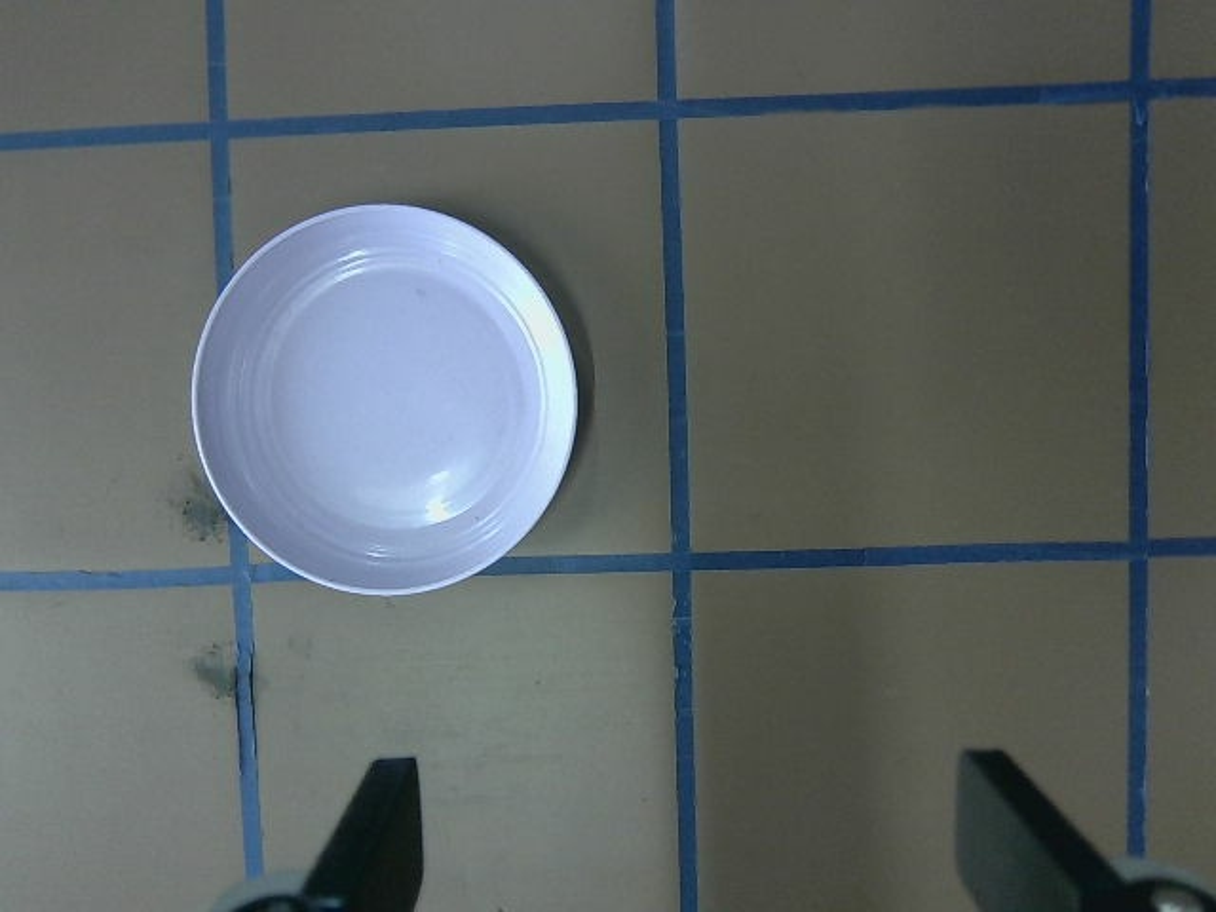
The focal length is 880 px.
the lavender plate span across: 20 cm
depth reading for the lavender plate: 47 cm
